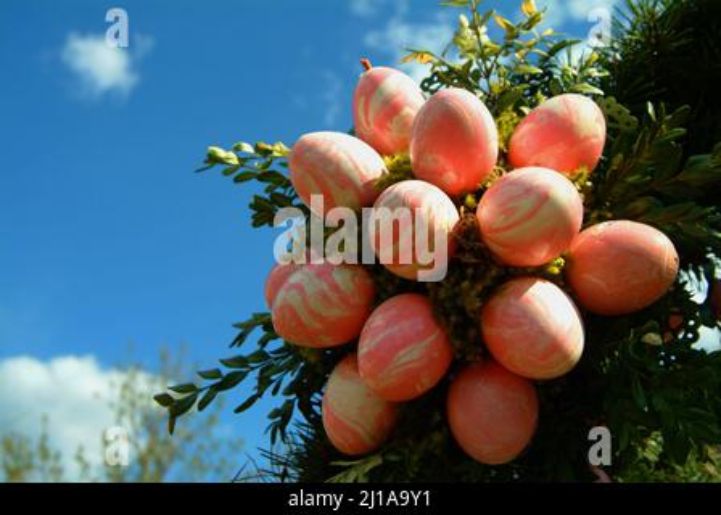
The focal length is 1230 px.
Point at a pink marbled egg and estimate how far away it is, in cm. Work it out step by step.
Location: (622, 266)
Endpoints: (567, 276), (678, 258)
Apparent size = √((678 - 567)² + (276 - 258)²) = 112 px
Real size ≈ 5.6 cm
Distance = focal length · real size / apparent size = 1230 · 5.6 / 112 = 61.5 cm
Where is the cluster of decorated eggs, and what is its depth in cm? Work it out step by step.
Location: (504, 229)
Endpoints: (346, 451), (562, 97)
Apparent size = √((562 - 346)² + (451 - 97)²) = 415 px
Real size ≈ 20.6 cm
Distance = focal length · real size / apparent size = 1230 · 20.6 / 415 = 61.1 cm
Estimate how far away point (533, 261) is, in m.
0.600
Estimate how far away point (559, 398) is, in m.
0.644
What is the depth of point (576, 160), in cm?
63.8
